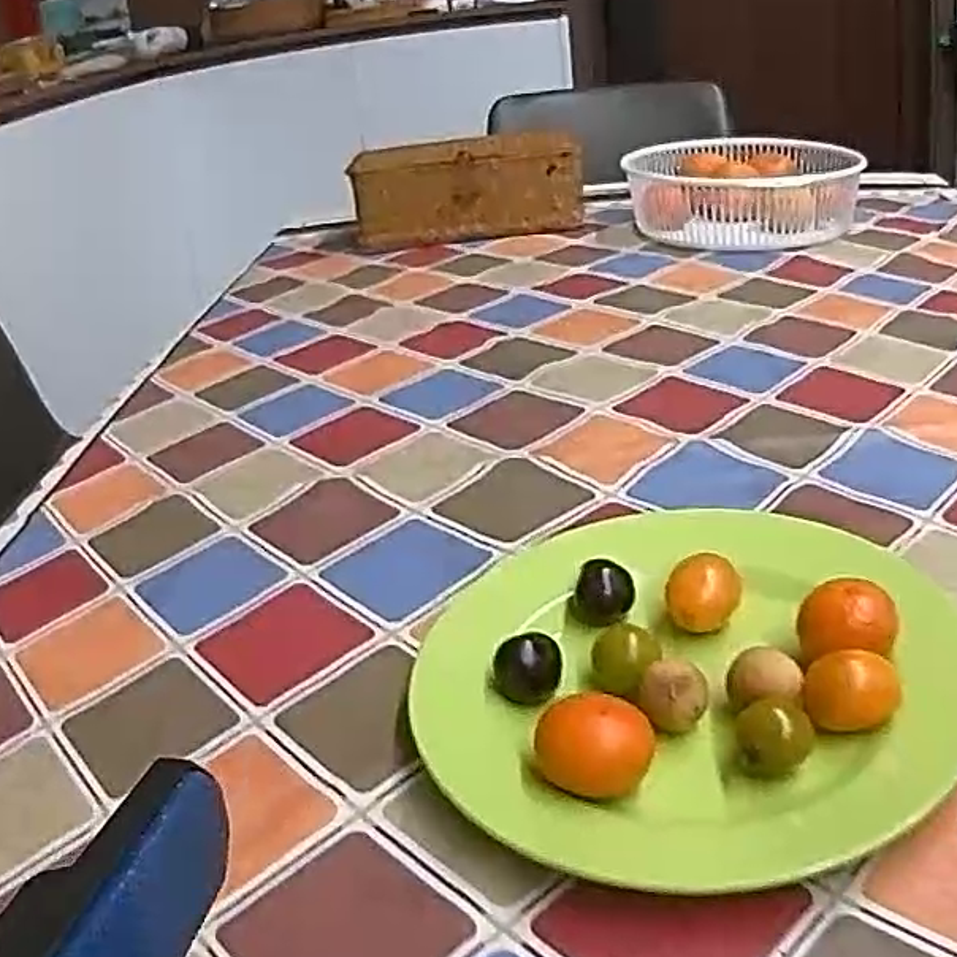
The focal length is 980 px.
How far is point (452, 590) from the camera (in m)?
0.45
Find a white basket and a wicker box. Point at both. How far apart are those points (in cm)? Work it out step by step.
White basket: pixel (680, 208), depth: about 92.8 cm
Wicker box: pixel (468, 187), depth: about 100.9 cm
Difference in the image plane: about 22.8 cm
Depth difference = 100.9 - 92.8 = 8.1 cm
Total distance = sqrt(difference in the image plane^2 + depth difference^2) = sqrt(22.8^2 + 8.1^2) = 24.2 cm
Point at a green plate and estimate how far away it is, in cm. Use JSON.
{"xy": [697, 823], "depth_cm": 31.1}
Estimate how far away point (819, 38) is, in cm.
231.9
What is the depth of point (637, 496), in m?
0.52
